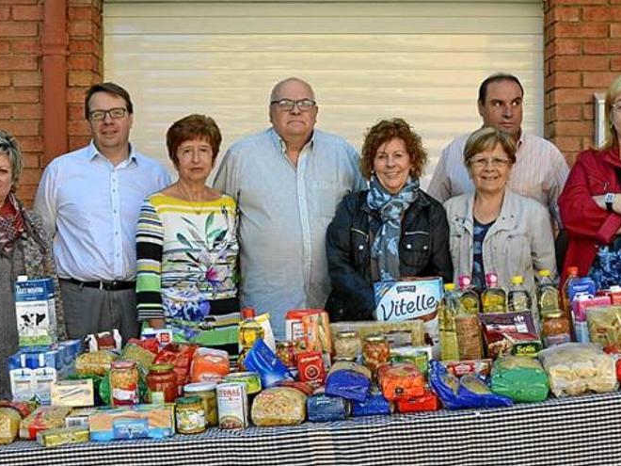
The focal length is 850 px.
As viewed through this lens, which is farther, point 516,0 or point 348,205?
point 516,0

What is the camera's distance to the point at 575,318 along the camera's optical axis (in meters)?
3.13

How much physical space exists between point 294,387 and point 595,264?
150 cm

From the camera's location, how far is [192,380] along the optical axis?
9.41 feet

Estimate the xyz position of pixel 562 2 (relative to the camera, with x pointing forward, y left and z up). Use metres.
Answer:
(5.77, -1.71, 1.57)

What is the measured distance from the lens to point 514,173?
407 cm

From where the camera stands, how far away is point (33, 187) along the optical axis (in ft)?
19.0

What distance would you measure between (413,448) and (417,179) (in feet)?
4.39

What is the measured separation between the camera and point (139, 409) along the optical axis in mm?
2682

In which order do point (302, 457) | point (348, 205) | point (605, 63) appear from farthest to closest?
point (605, 63), point (348, 205), point (302, 457)

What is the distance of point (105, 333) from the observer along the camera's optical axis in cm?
338

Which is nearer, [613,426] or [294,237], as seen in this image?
[613,426]

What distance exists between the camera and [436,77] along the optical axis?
20.1ft

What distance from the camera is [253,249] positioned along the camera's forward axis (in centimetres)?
396

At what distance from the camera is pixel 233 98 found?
6.11 metres

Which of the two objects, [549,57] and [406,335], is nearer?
[406,335]

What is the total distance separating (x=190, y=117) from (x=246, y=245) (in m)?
0.65

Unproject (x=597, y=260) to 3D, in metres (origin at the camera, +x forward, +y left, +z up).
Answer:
(3.53, -1.19, -0.11)

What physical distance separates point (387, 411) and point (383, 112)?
369cm

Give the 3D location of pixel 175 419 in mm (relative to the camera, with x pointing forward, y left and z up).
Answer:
(2689, 427, -589)

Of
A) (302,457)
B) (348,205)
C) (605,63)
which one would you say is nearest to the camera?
(302,457)

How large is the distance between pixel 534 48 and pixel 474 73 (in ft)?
1.51

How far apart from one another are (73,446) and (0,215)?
4.28 ft
